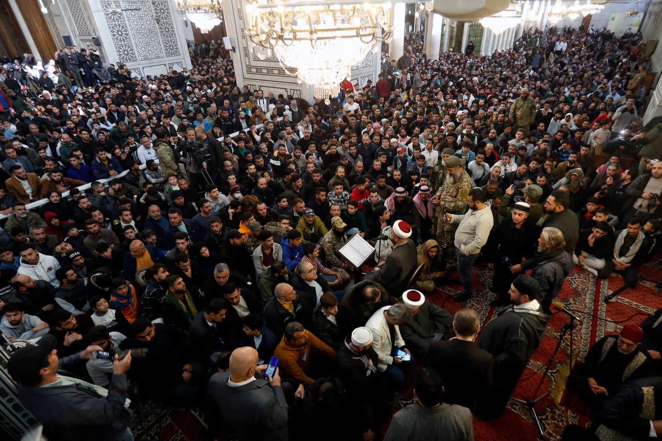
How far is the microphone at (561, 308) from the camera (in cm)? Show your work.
Opposite edges: (555, 302), (577, 319)
Real size parallel to the image plane ≈ 21.3 cm
Size in pixels = sqrt((577 - 555)^2 + (319 - 302)^2) = 28 px
Focal length ≈ 320 px
Distance from the camera = focal length * real size / size in pixels = 320 * 21.3 / 28 = 243.4 cm
